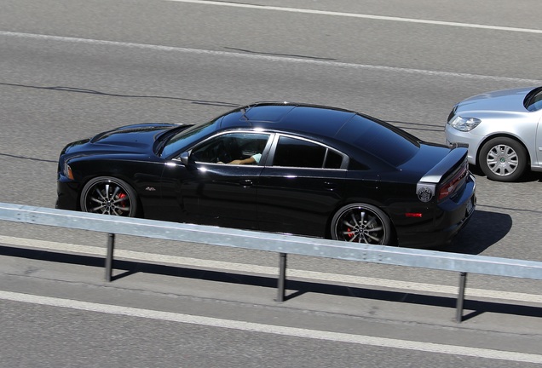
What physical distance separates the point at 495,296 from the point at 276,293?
213 centimetres

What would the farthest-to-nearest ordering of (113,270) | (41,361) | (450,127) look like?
(450,127), (113,270), (41,361)

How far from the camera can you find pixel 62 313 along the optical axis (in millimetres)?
15430

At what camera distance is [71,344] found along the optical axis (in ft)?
47.5

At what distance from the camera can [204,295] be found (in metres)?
16.4

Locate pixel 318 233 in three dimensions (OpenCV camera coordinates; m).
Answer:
(0.48, 0.51, 18.73)

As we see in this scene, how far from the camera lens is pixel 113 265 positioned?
1767cm

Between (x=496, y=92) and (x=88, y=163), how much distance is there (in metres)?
7.72

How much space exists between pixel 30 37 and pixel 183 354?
66.9 ft

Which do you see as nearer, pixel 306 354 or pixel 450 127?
pixel 306 354

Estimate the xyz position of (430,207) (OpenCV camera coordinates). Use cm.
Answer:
(157, 23, 1819)

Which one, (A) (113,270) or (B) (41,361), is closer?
(B) (41,361)

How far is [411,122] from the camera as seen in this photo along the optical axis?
87.0ft

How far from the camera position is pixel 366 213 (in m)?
18.5

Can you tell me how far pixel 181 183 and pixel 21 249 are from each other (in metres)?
1.90

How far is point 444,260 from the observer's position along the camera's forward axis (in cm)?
1514

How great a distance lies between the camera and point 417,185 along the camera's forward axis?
18.2 m

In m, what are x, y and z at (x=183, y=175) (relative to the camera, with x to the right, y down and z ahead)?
(-0.90, -0.09, 19.12)

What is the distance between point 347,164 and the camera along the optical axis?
60.7 feet

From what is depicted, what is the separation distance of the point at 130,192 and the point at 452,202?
135 inches

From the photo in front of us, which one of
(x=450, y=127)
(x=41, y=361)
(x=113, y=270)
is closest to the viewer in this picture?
(x=41, y=361)

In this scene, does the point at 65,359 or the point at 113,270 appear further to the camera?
the point at 113,270

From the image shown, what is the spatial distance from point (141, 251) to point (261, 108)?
93.1 inches
